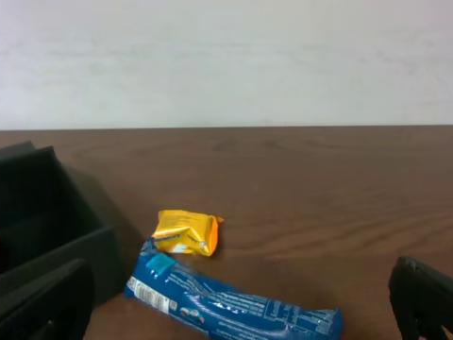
Robot, how far up or down in your own frame do you need to shift to line up with the blue packet located at 228,314?
Options: 0.118 meters up | 0.118 meters down
0.118 meters down
Say whether the yellow packet located at 184,235 is left of the gripper.
Options: Yes | No
Yes
How far does the blue packet located at 228,314 sit to either side of the jaws, in m?
0.008 meters to the left
left or right to line up w/ the dark box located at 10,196?
Options: right | left
left
How far back from the lens is the dark box?
Options: 0.344 meters | 0.161 meters
0.344 meters
Compute the distance along the gripper's forward axis from the finger tips to the yellow packet located at 184,235.
Options: 0.103 meters | 0.180 meters
0.180 meters
